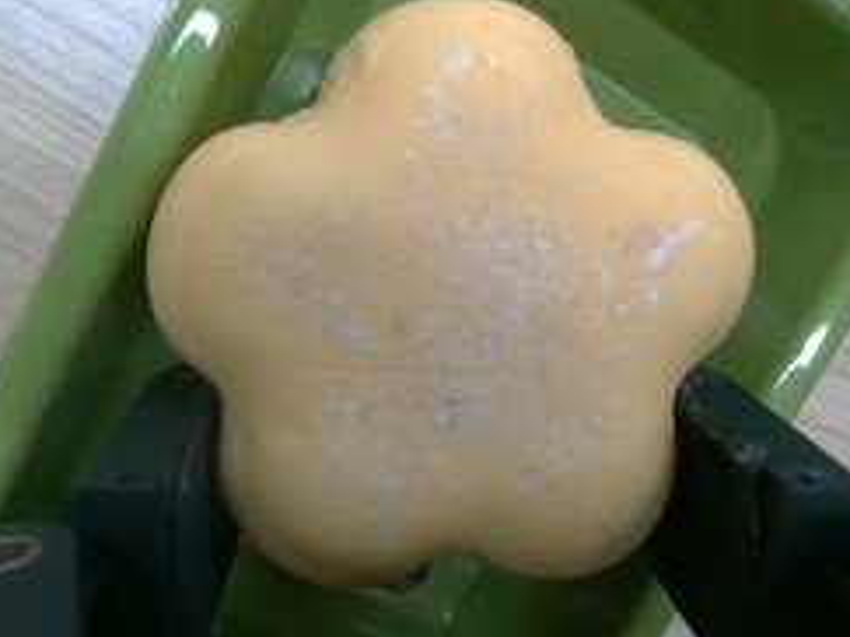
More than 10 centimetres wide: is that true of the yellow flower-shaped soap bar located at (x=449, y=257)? No
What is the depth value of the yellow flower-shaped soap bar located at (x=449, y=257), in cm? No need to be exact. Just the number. 7
